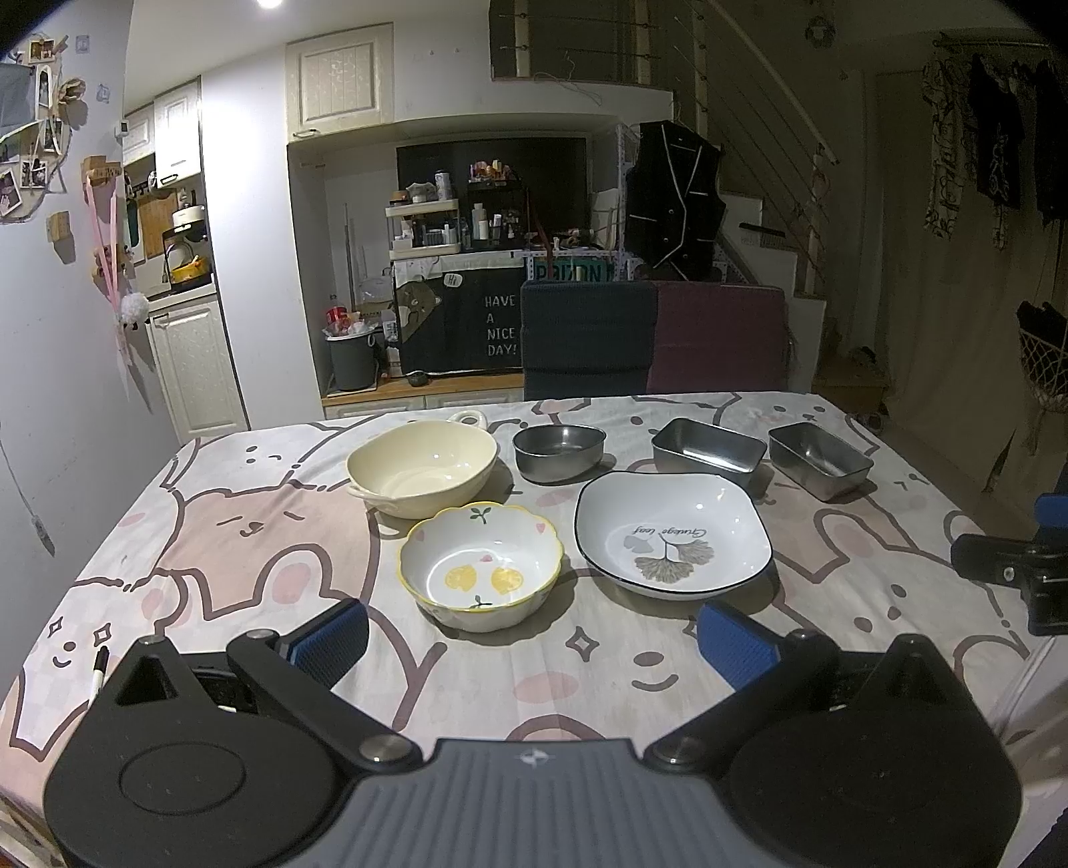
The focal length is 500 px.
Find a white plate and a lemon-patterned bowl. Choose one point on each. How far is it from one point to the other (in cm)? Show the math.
White plate: at (675, 531), depth: about 51.9 cm
Lemon-patterned bowl: at (481, 565), depth: about 47.9 cm
Difference across the image: about 20.3 cm
Depth difference = 51.9 - 47.9 = 4.0 cm
Distance = sqrt(difference across the image^2 + depth difference^2) = sqrt(20.3^2 + 4.0^2) = 20.7 cm
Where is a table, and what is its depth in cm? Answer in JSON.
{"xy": [234, 535], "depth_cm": 53.3}
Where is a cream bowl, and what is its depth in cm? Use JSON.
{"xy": [422, 468], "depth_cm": 65.0}
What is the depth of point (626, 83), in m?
1.602
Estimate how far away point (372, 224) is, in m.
2.237
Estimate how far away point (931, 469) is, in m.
2.075
